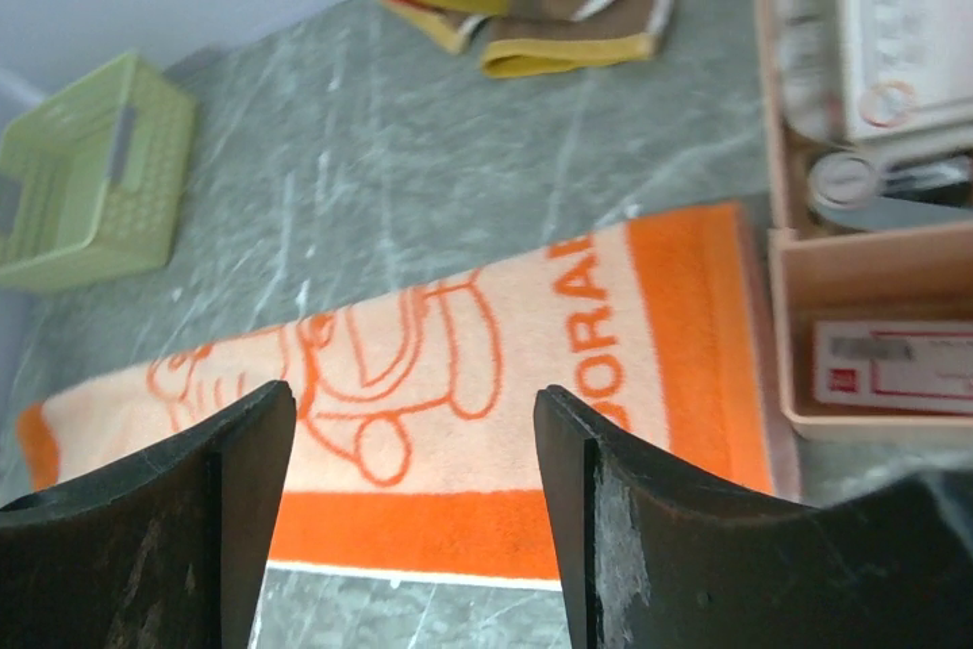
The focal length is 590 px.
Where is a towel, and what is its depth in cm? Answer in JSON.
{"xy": [622, 314], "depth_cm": 31.1}
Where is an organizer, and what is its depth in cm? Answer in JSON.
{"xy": [57, 226], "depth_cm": 75.4}
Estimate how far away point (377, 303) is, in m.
0.403
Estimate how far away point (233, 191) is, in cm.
56.1
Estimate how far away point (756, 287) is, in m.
0.269
